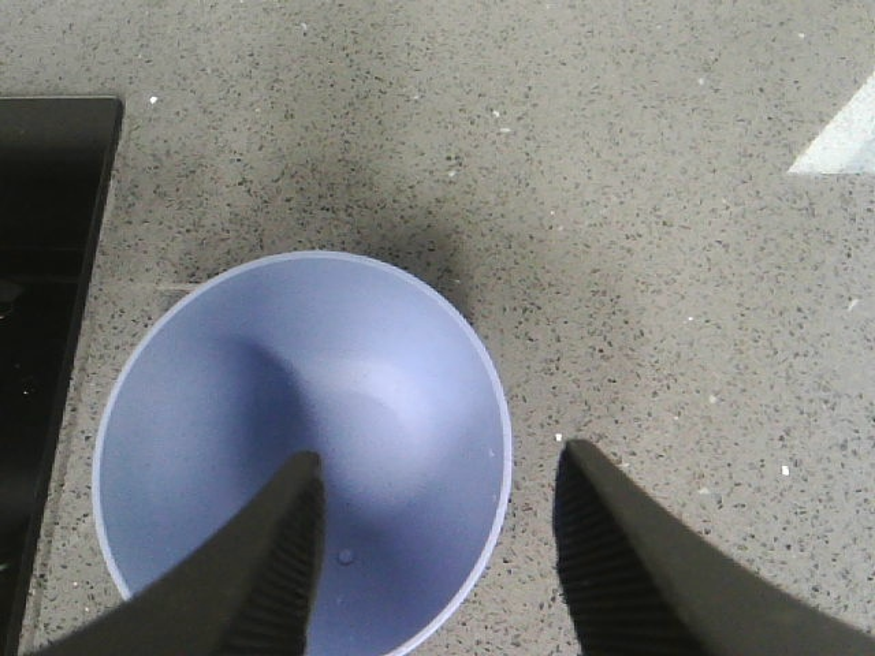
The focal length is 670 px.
By how much should the gripper move forward to bring its tips level with the light blue bowl at (330, 354)? about 17.3 centimeters
Could you work out how far sideways the hand has to go to line up with the light blue bowl at (330, 354)? left 4.8 centimeters
